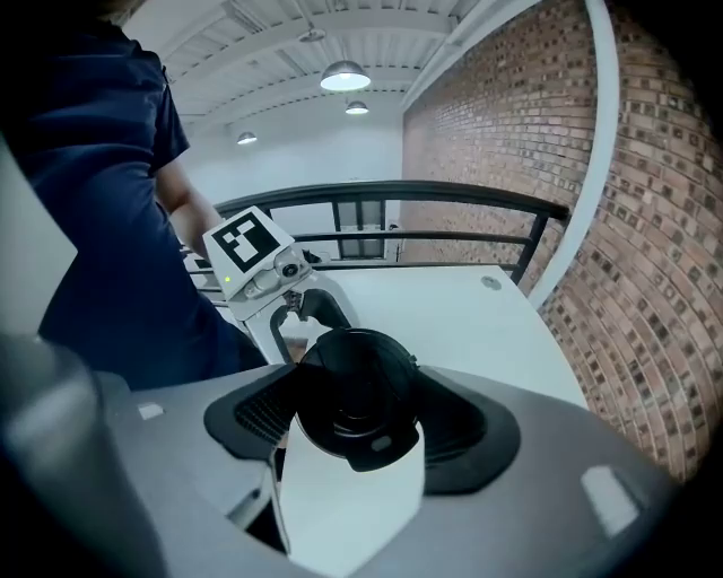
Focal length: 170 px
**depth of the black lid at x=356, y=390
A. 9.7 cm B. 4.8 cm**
A

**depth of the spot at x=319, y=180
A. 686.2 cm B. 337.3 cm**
B

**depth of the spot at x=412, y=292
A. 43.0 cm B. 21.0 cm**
A

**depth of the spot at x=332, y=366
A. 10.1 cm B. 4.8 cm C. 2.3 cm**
A

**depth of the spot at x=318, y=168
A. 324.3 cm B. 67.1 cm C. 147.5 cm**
A

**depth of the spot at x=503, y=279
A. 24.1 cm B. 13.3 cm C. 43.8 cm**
C

